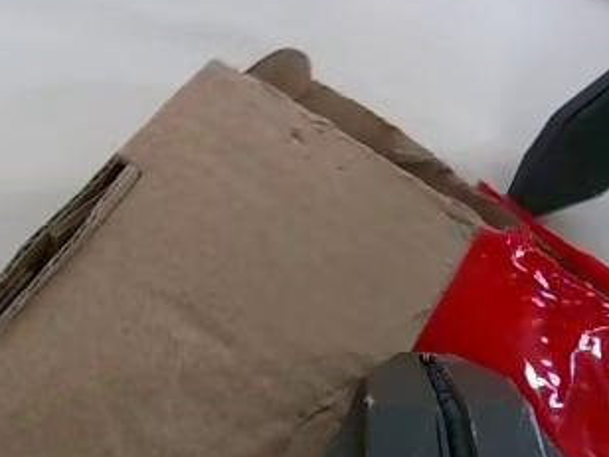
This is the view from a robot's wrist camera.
Between the surface at (198, 430) and the surface at (360, 355), the distance is 25 mm.
The depth of the surface at (360, 370) is 102 mm.
A string stretched from the surface at (443, 343) to the surface at (360, 370) would measure 14 mm.
Along the optical axis, the surface at (167, 111) is offset behind the surface at (198, 430) by 32 mm.
As far as I can tell, the surface at (347, 351) is 104 mm from the camera.
The distance separating the surface at (347, 351) and the surface at (167, 111) is roughly 47 mm.
